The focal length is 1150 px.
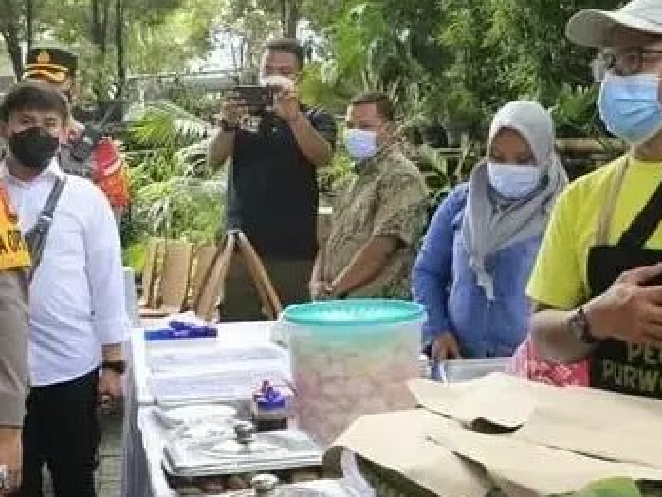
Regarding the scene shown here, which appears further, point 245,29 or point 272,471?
point 245,29

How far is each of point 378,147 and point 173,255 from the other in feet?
7.64

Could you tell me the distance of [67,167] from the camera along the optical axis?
201 inches

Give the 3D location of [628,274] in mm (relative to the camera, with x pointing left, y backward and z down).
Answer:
(-485, -1939, 42)

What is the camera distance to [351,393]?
92.8 inches

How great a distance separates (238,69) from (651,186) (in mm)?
22390

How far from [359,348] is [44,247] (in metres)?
1.48

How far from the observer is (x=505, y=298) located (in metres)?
3.59

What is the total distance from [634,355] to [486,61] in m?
5.67

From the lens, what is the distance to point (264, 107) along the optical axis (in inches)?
192

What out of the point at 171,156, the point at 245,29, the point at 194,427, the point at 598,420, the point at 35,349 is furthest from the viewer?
the point at 245,29

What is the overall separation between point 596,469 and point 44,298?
235 centimetres

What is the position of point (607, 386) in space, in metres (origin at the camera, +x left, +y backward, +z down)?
(-0.48, -2.04, 0.24)

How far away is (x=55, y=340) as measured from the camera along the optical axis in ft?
11.3

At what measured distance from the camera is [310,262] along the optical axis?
521 centimetres

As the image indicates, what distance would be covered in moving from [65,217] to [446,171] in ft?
14.3

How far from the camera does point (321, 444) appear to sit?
2.31 metres

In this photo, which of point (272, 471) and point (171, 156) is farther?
point (171, 156)

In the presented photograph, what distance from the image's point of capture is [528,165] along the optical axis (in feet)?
11.4

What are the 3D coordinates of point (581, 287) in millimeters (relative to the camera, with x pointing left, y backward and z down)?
(-456, -2160, 71)

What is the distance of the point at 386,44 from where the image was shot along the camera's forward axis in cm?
864

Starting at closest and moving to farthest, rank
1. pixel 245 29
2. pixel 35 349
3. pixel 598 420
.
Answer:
1. pixel 598 420
2. pixel 35 349
3. pixel 245 29

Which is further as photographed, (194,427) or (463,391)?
(194,427)
